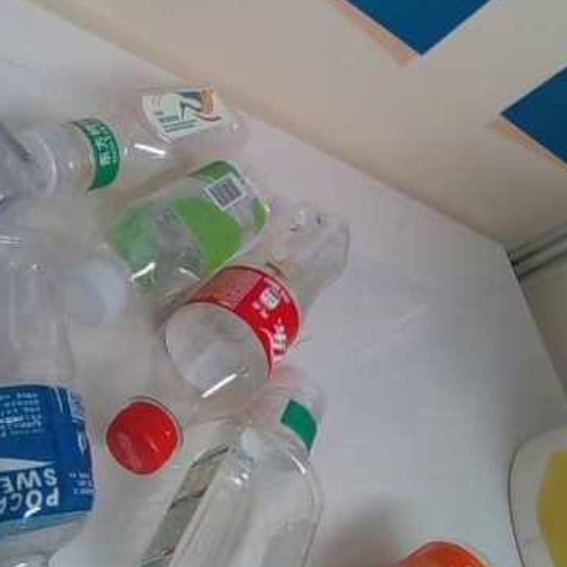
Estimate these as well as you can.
Relative to the green-labelled bottle at (181, 226), is the blue-labelled bottle at (2, 466) on the left or the right in the image? Answer: left
Which horizontal direction in the frame leads the red-labelled bottle at (237, 324) to the blue-labelled bottle at (2, 466)? Answer: left
Does the green-labelled bottle at (181, 226) have to move farther from or closer to the camera to get to the blue-labelled bottle at (2, 466)? Answer: closer
Tell me whether the red-labelled bottle at (237, 324) needs to go down or up in the image to reach the green-labelled bottle at (181, 226). Answer: up
Will the fingertips stop short of the red-labelled bottle at (237, 324) if the gripper is pushed forward 50 cm? Answer: no
